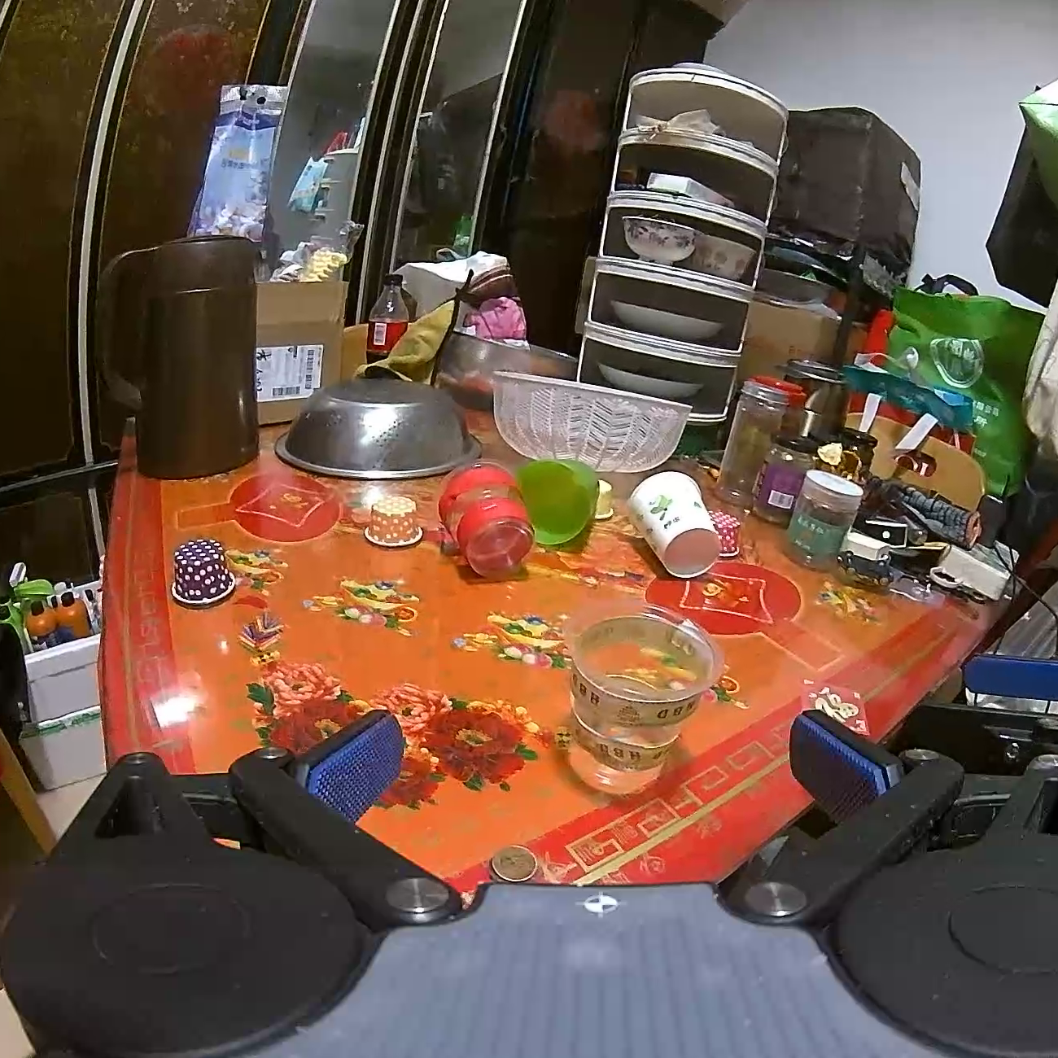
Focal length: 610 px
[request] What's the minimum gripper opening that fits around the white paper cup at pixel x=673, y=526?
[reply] Approx. 5.9 cm
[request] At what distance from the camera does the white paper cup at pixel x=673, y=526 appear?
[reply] Approx. 49.3 cm
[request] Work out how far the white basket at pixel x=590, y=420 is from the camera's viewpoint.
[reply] Approx. 63.1 cm
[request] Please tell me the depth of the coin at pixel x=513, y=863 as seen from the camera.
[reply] Approx. 24.0 cm
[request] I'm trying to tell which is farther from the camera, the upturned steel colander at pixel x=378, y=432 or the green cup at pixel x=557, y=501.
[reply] The upturned steel colander
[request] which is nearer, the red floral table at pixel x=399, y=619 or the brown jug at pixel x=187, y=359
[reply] The red floral table
